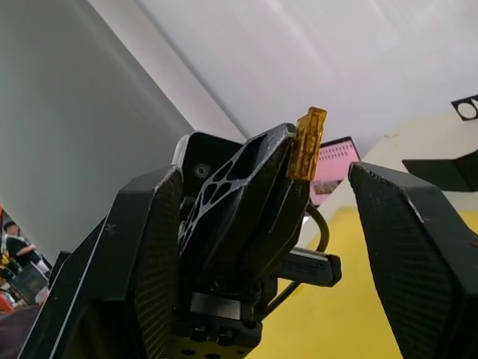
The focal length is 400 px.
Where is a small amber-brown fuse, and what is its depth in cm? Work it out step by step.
Pixel: (310, 145)
Edge pixels: (299, 179), (314, 108)
Apparent size = √((314 − 299)² + (179 − 108)²) = 73 px
Physical size ≈ 1.8 cm
Distance from the camera = focal length × physical size / apparent size = 400 × 1.8 / 73 = 9.9 cm
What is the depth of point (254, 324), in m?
0.133
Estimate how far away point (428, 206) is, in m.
0.072
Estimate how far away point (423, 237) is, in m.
0.067
